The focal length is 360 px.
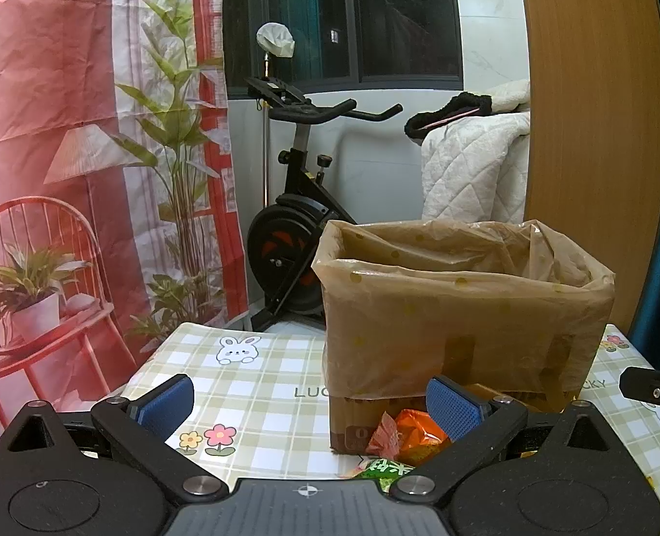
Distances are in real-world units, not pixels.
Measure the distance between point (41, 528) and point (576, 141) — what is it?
0.820m

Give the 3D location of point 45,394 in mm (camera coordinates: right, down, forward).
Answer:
(-723, 310, 684)

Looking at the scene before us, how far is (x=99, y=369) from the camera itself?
0.834 m

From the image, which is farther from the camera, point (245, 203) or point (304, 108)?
point (245, 203)

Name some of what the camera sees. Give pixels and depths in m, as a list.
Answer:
- printed red backdrop (49, 183): 0.652 m
- tan plastic bag (462, 314): 0.302 m
- orange packet (414, 433): 0.284 m
- exercise bike (297, 217): 1.388 m
- table (248, 392): 0.494 m

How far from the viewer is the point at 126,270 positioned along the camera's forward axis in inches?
34.99

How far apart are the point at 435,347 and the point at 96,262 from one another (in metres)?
0.849

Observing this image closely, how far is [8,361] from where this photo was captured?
59.1 centimetres

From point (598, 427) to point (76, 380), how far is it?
1.051m

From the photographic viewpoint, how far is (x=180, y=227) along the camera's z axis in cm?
102.6

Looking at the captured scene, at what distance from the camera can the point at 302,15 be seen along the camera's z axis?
1582 mm

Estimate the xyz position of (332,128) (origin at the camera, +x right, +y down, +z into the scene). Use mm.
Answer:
(17, -623, 1561)

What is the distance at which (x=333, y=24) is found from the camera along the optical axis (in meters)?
1.516

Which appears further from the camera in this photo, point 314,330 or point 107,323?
point 314,330

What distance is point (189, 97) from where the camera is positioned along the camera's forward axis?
3.098ft

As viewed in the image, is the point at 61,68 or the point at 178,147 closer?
the point at 61,68

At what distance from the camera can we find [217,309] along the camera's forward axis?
121.1 centimetres

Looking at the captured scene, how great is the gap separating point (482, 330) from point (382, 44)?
1.551 meters
